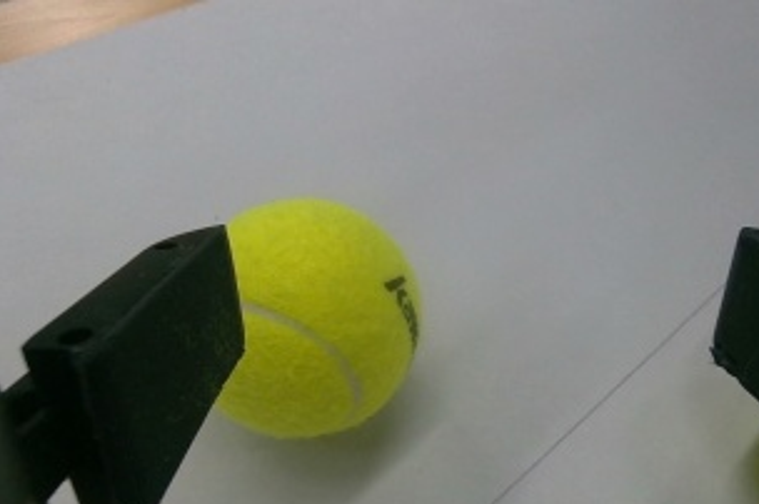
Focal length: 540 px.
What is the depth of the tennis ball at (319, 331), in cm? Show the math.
Physical size ≈ 5.9 cm
Opposite edges: (314, 434), (327, 203)
Size in pixels = √((327 - 314)² + (434 - 203)²) = 231 px
Depth = focal length × physical size / size in pixels = 540 × 5.9 / 231 = 13.8 cm
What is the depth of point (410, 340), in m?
0.146
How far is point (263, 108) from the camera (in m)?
0.250
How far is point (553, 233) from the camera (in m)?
0.223
